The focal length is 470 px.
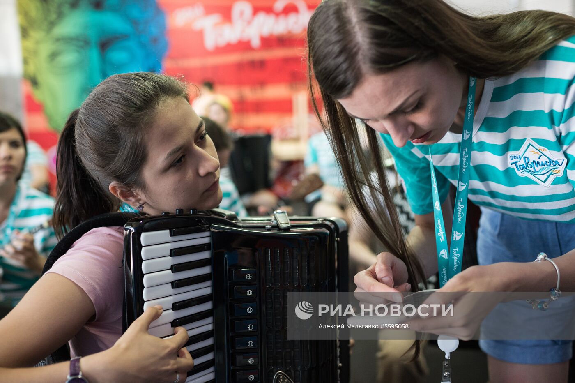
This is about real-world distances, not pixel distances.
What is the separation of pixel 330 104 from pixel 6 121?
178 centimetres

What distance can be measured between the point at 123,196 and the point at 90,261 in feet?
0.75

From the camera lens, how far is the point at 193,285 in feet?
3.19

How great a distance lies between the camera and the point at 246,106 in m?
4.45

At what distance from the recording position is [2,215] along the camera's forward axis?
2.16 meters

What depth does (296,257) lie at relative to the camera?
1.01 metres

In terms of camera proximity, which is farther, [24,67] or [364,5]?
[24,67]

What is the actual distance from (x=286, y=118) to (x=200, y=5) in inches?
51.3

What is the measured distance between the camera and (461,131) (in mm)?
1076

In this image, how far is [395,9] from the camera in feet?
2.68

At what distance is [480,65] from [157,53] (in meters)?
3.90

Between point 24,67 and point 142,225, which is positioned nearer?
point 142,225

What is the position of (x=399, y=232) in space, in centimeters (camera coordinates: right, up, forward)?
(27, -10, 113)

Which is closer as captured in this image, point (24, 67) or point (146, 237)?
point (146, 237)

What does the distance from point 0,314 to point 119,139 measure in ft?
3.74

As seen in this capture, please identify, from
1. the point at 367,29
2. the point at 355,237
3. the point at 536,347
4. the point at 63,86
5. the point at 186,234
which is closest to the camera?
the point at 367,29

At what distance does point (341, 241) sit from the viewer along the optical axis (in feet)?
3.56

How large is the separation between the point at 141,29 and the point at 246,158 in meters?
1.69

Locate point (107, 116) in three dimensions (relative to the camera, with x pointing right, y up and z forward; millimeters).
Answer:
(-413, 173, 1074)

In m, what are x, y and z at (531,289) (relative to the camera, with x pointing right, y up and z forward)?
(0.47, -0.19, 0.90)

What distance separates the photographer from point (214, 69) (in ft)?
14.3

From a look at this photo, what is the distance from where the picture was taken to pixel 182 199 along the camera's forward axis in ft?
3.62

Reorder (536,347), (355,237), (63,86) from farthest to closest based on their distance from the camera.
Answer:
(63,86) → (355,237) → (536,347)
